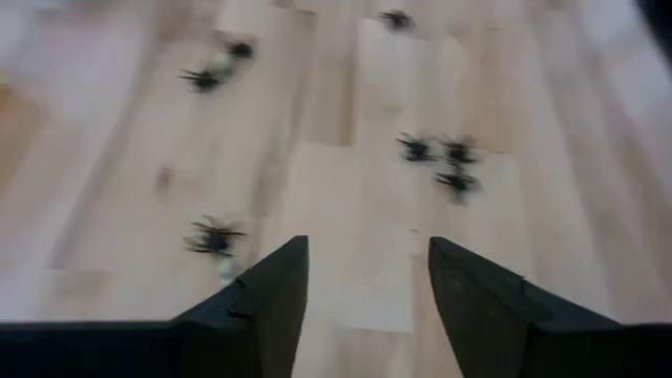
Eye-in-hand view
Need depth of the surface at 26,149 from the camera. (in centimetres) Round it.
23cm.
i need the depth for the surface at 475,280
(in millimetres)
76mm.
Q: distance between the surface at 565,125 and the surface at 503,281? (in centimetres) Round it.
28cm.
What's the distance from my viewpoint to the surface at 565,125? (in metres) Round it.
0.29m.
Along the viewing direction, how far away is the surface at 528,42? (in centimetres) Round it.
34cm.
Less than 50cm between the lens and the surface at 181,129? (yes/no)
Yes.
